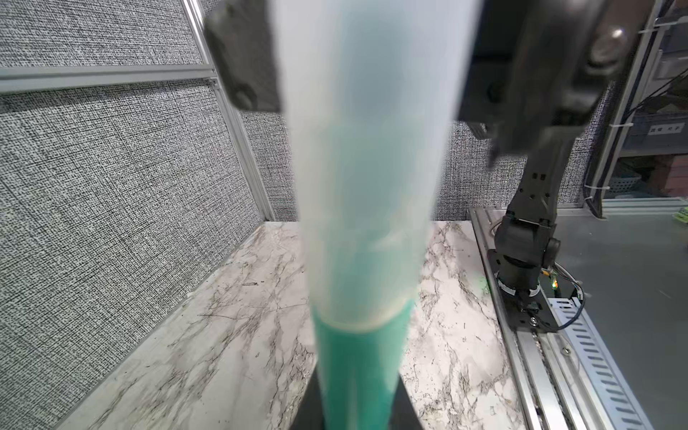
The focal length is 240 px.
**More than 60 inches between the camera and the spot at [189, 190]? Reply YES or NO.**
NO

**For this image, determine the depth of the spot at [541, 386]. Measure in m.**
0.337

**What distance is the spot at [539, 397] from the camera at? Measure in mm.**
327

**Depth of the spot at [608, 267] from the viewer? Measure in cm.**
48.3

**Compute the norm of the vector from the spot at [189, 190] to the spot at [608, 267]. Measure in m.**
1.011

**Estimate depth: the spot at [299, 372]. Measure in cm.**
40.4

